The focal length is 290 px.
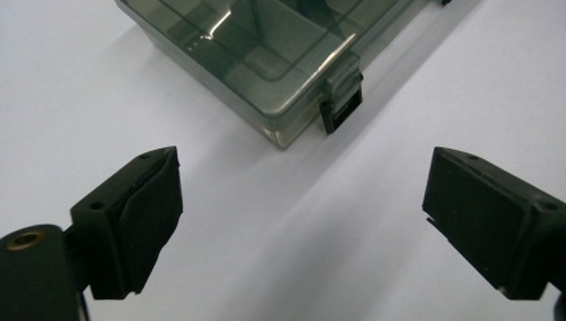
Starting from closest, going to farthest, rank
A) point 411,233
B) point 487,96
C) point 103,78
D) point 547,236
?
point 547,236 → point 411,233 → point 487,96 → point 103,78

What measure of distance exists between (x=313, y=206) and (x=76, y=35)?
211 millimetres

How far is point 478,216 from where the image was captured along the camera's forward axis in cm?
7.4

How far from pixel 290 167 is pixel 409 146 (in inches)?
2.57

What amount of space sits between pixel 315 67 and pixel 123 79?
137 mm

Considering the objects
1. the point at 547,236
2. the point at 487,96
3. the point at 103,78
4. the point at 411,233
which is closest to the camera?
the point at 547,236

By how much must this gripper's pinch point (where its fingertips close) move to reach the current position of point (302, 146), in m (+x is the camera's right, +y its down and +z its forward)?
(0.001, -0.010, 0.051)

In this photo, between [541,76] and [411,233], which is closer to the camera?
[411,233]

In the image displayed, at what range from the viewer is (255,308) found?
0.447ft

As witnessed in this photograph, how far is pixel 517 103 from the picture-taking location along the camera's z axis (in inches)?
6.26

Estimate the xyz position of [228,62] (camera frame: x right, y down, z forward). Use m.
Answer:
(-0.025, -0.046, 0.134)

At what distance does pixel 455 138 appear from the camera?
0.155m

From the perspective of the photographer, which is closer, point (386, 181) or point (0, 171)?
point (386, 181)

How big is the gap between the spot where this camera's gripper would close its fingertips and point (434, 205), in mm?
45

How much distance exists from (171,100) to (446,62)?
0.169 metres

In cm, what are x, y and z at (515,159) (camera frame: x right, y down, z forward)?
(12.0, 0.0, 14.9)

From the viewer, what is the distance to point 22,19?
0.722 ft

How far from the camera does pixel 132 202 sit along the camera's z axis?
0.226 feet

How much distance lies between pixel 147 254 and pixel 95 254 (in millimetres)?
13

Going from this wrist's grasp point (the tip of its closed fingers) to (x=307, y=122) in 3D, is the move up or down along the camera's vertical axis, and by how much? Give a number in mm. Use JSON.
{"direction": "up", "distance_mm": 23}

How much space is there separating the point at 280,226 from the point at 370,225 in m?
0.045

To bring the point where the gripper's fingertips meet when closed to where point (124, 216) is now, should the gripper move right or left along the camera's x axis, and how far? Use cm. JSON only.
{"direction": "left", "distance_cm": 4.6}

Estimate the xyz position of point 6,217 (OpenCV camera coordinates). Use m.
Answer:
(-0.159, 0.032, 0.165)

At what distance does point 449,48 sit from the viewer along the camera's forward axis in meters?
0.175

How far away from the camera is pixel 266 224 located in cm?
14.9

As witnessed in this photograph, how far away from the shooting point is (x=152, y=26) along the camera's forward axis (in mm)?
149

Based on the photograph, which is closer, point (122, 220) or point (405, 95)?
point (122, 220)
